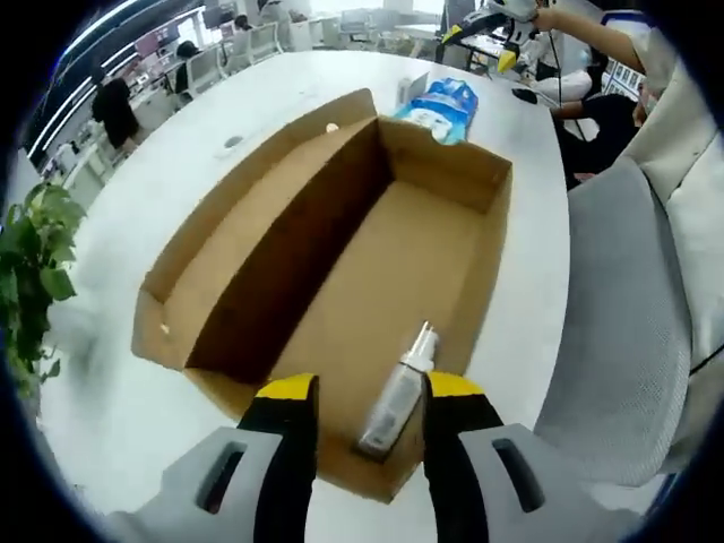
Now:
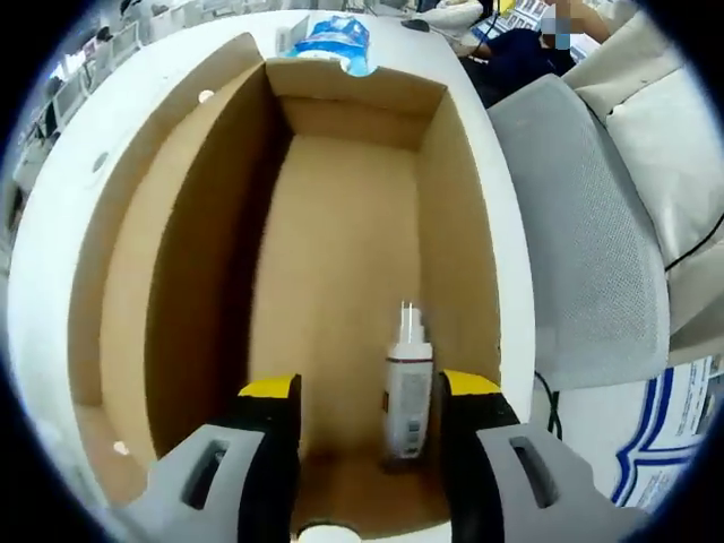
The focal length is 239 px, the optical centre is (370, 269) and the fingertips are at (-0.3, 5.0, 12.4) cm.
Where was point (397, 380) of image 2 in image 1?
[395, 381]
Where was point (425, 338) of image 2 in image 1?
[433, 358]
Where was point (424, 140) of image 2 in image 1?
[491, 207]
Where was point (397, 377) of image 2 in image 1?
[396, 379]
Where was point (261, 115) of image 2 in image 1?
[368, 161]
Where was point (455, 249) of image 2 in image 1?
[475, 293]
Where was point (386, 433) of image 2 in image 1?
[366, 423]
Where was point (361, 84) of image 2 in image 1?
[447, 151]
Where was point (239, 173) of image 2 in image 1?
[340, 198]
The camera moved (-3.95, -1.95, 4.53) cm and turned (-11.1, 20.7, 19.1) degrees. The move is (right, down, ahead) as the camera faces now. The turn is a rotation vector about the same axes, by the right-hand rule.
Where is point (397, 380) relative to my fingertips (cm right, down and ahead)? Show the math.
In image 1: (395, 381)
Lens distortion: small
With the camera's turn undone = (395, 381) rotated by (11.1, -20.7, -19.1) degrees = (336, 330)
Disparity in x = 336 − 397 = -61 px
Pixels from centre = 336 − 370 = -34 px
Depth = (focal length × move right − pixels from centre × move ahead) ÷ disparity = (239 × (-3.95) − (-34) × 4.53) ÷ (-61) = (-944.05 − (-154.02)) ÷ (-61) = -790.03 ÷ (-61) = 13.0 cm
Right of the camera ≈ 1.6 cm
Down from the camera ≈ 6.6 cm
Offset = (right, down, depth) − fingertips = (1.6, 6.6, 13.0) − (-0.3, 5.0, 12.4) = (1.9, 1.6, 0.6) cm
Between the fingers? maybe
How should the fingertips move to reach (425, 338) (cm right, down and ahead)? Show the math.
In image 1: (433, 358)
Lens distortion: too large to triangulate
Depth ≈ 16.4 cm
Right of the camera ≈ 4.0 cm
Down from the camera ≈ 5.0 cm
Offset = (right, down, depth) − fingertips = (4.0, 5.0, 16.4) − (-0.3, 5.0, 12.4) = (4.3, 0.0, 4.0) cm
Between the fingers? no
